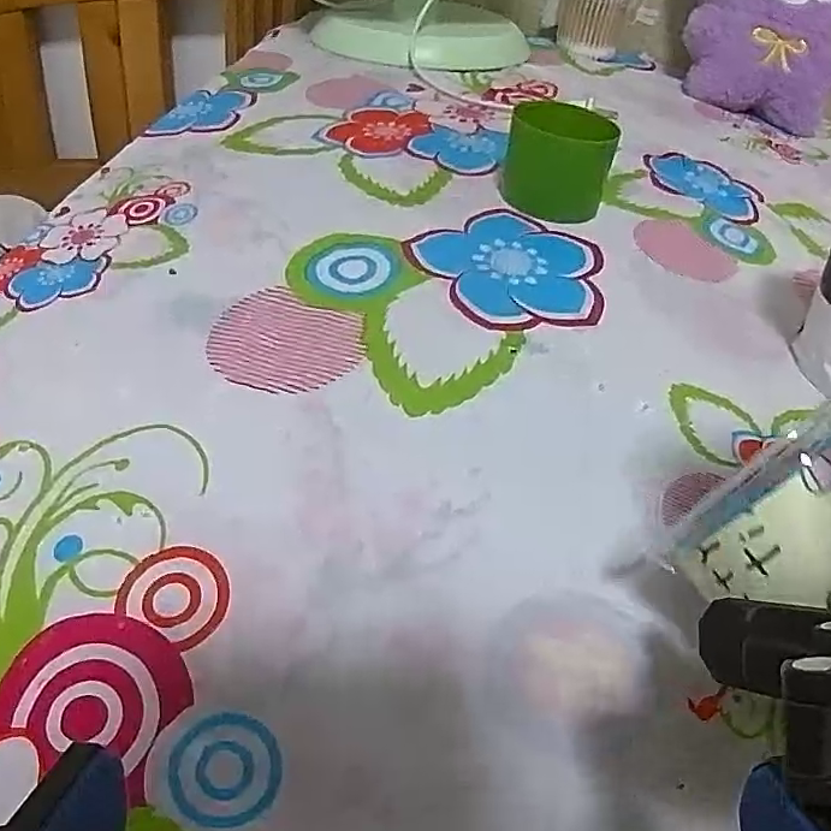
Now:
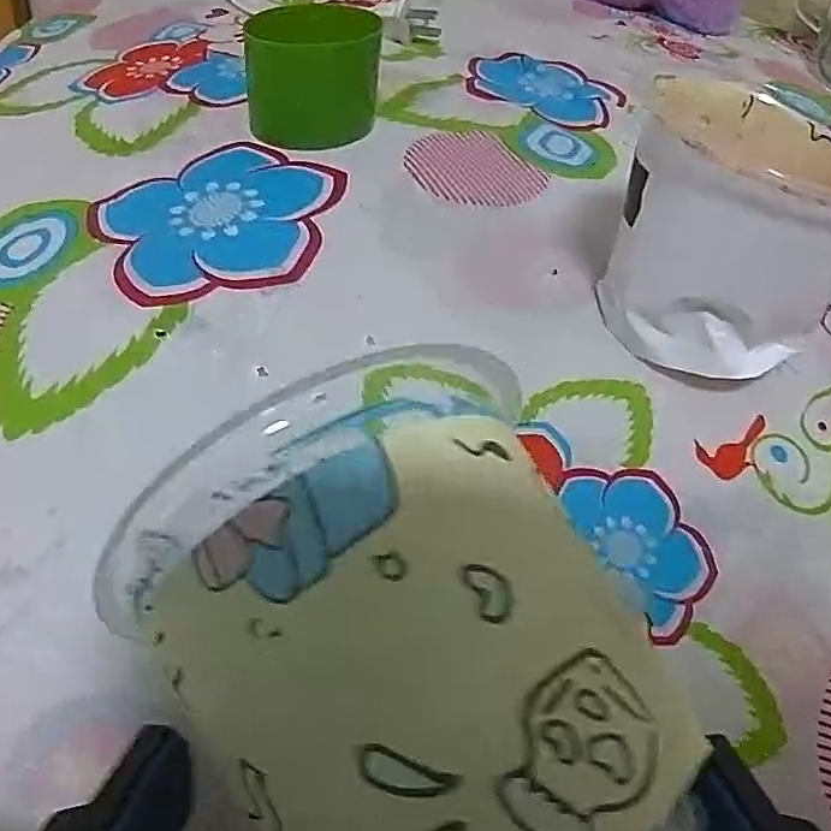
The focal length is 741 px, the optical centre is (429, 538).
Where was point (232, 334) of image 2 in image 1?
[568, 358]
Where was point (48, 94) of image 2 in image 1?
[295, 140]
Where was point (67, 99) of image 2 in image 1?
[319, 147]
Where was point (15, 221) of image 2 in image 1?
[331, 246]
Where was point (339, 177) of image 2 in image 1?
[594, 248]
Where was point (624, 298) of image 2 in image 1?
[822, 354]
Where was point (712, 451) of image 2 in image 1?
out of view
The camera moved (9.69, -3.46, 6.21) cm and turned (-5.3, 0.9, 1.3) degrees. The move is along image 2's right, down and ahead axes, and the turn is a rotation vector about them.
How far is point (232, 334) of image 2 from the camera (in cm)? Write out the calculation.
Same point in image 1: (568, 358)
Lens distortion: too large to triangulate
Depth by eye ≈ 19.0 cm
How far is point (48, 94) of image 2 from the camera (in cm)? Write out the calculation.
Same point in image 1: (295, 140)
Lens distortion: too large to triangulate
Depth by eye ≈ 26.9 cm
